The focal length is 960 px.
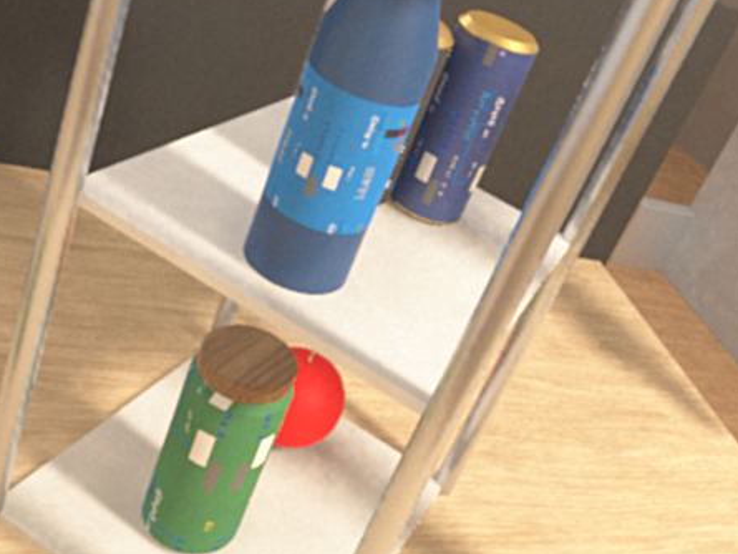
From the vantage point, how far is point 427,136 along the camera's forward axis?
59.7 cm

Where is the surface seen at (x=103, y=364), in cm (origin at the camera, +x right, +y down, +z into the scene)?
(-21.5, 7.0, 79.8)

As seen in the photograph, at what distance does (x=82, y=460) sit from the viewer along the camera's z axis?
0.700 metres

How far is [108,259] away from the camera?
0.915 m

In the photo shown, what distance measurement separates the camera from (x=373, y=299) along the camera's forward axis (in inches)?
20.83

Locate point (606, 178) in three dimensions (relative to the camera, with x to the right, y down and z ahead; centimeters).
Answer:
(16.3, -6.8, 64.7)

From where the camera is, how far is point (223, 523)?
65.0 centimetres

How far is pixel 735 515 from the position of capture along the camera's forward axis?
923mm

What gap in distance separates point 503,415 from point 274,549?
31.0 cm

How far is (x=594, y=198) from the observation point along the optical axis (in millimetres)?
656

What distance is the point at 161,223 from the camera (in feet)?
1.702

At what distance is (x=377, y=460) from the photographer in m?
0.803

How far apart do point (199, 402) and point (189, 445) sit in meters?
0.034

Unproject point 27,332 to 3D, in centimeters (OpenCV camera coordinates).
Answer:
(-19.3, 3.1, 56.0)

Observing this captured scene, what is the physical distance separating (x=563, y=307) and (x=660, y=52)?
1.881 ft
